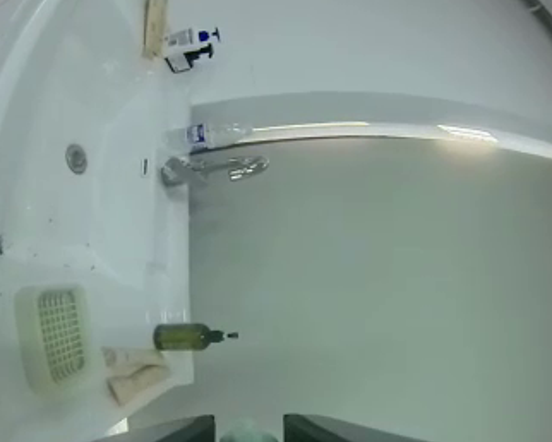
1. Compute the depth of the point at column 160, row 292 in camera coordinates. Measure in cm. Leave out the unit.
53.6
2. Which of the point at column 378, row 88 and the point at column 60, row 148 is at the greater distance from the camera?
point at column 378, row 88
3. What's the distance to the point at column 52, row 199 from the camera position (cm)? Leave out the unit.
28.4
